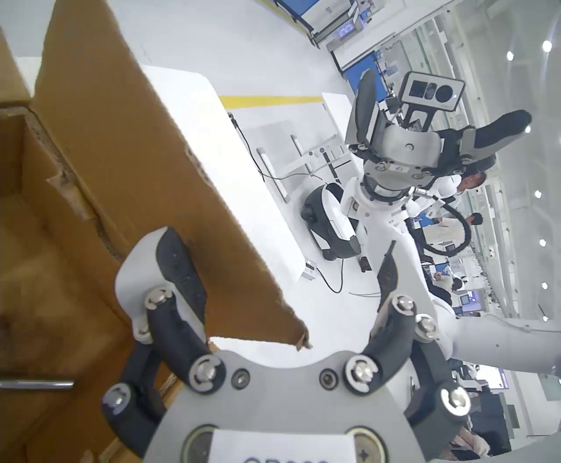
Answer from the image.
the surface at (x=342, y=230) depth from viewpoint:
1.8 m
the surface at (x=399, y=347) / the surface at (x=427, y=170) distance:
0.2 m
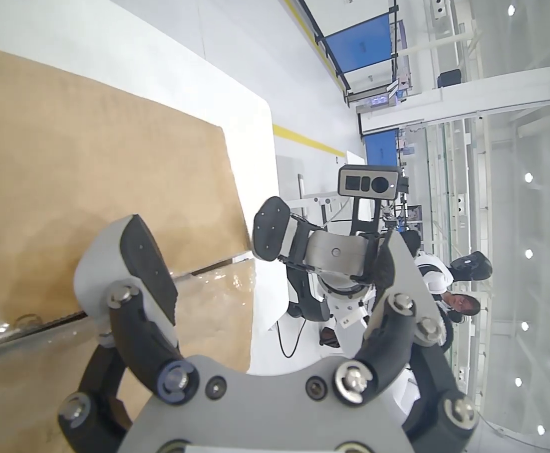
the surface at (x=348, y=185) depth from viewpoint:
0.3 m
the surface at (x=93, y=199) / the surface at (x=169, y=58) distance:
0.4 m
